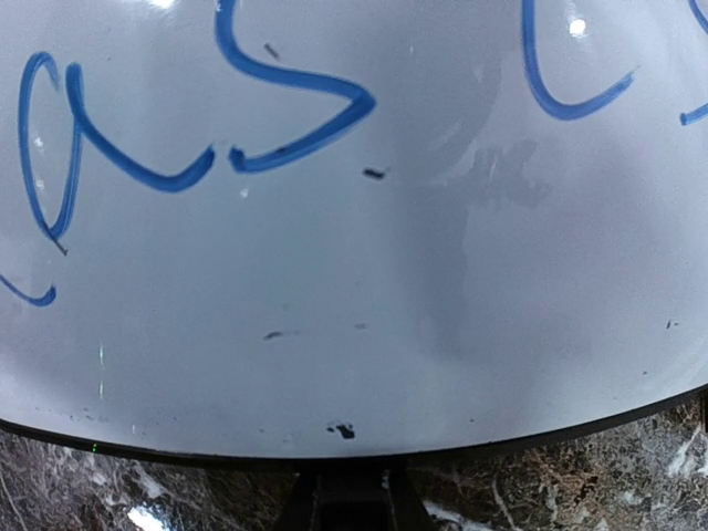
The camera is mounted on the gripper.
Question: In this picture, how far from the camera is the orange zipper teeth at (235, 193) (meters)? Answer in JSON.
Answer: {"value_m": null}

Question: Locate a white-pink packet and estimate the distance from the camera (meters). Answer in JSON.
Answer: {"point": null, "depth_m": null}

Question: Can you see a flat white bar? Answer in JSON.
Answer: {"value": false}

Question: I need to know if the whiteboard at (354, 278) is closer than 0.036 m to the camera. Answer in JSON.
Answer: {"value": false}

